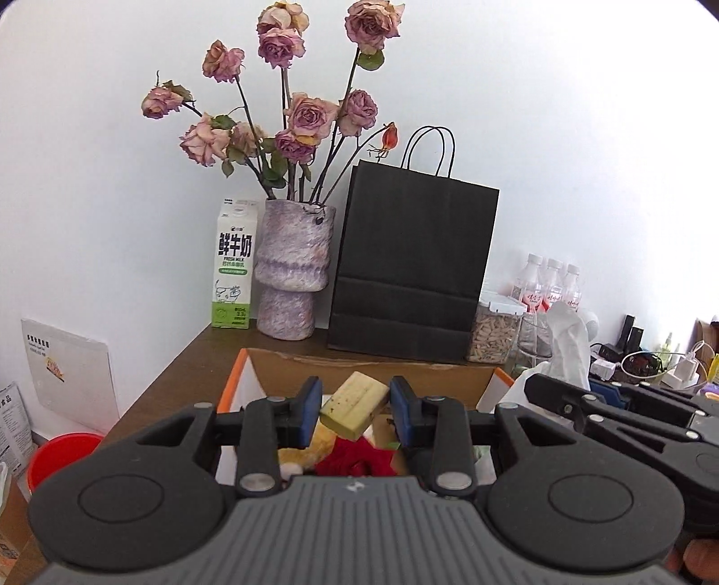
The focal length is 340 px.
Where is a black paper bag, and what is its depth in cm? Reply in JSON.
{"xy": [418, 232], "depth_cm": 55.3}
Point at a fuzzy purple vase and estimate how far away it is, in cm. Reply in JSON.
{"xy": [293, 252], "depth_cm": 53.3}
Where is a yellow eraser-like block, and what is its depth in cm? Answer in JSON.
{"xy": [348, 413], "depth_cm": 13.7}
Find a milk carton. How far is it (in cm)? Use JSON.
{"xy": [236, 242], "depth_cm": 55.3}
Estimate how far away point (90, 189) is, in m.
0.59
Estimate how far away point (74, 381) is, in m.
0.71
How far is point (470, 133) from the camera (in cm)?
60.4
